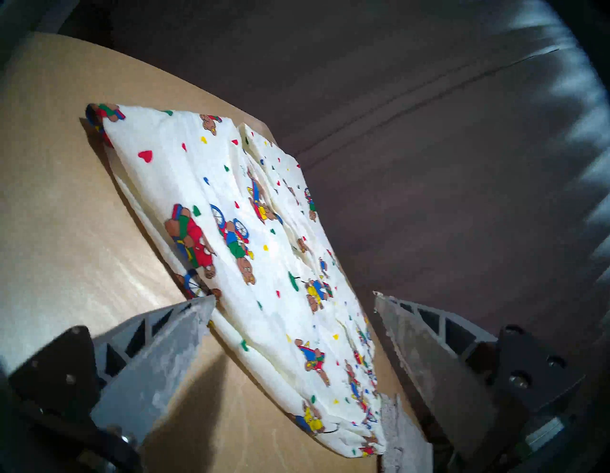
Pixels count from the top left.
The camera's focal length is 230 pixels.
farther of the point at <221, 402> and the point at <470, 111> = the point at <470, 111>
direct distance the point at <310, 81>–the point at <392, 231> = 0.740 meters
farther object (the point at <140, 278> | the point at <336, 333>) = the point at <336, 333>
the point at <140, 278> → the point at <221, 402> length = 0.093 meters
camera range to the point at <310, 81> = 0.936 meters
